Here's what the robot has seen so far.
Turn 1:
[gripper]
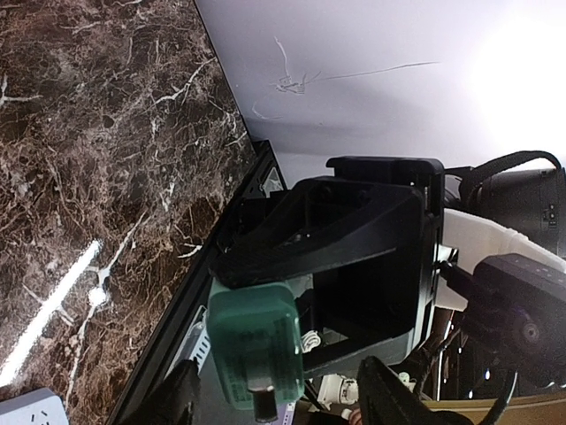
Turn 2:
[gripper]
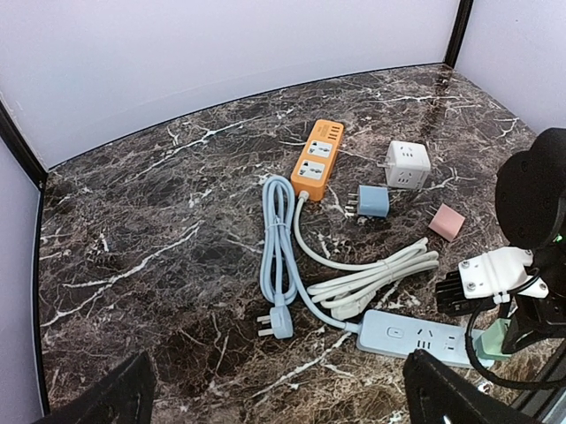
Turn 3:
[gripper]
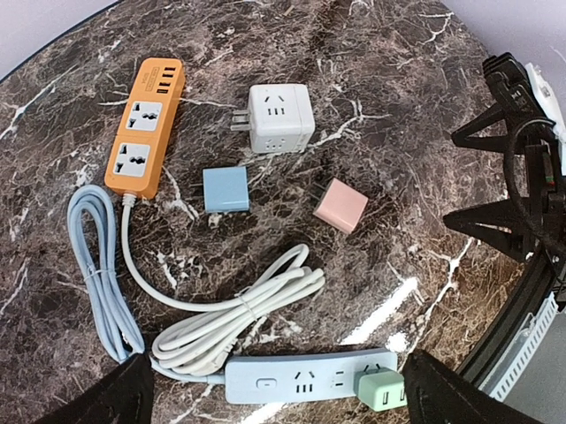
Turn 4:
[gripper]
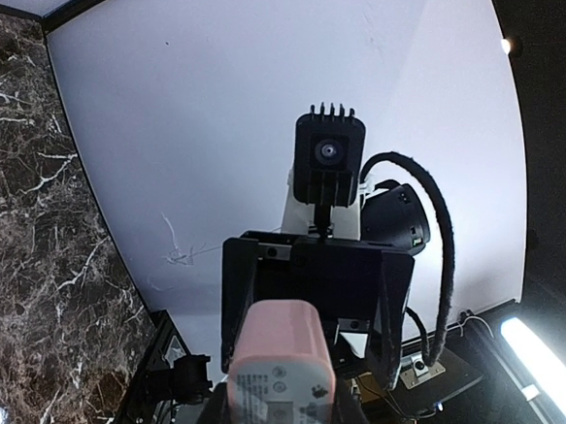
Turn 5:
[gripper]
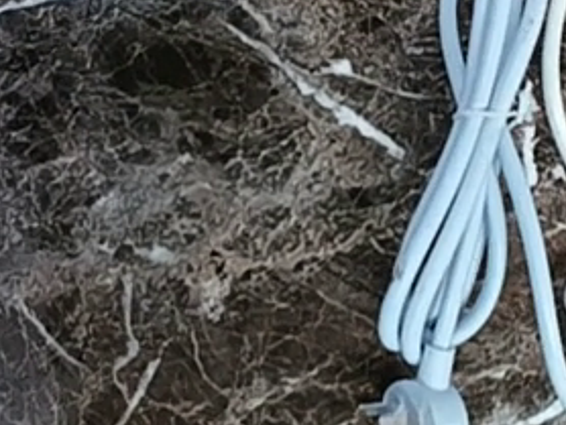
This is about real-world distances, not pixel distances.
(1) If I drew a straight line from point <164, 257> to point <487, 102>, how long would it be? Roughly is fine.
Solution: 5 inches
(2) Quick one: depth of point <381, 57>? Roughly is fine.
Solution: 10 inches
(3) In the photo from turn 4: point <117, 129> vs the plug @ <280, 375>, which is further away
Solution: point <117, 129>
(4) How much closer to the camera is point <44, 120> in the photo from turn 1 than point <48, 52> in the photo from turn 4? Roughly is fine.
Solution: 10 inches
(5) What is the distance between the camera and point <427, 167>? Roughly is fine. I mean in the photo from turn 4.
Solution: 26 inches
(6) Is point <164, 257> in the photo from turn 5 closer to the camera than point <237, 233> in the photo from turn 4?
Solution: yes
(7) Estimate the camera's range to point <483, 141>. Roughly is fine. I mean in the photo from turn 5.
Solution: 9 inches
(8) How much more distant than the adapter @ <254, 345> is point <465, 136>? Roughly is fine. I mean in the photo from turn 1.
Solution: 18 inches
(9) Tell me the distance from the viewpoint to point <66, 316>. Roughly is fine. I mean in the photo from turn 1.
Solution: 10 inches
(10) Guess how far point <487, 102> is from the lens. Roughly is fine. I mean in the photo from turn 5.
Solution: 9 inches
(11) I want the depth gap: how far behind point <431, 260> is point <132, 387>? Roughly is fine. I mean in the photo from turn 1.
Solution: 8 inches
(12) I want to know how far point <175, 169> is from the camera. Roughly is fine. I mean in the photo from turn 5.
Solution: 10 inches
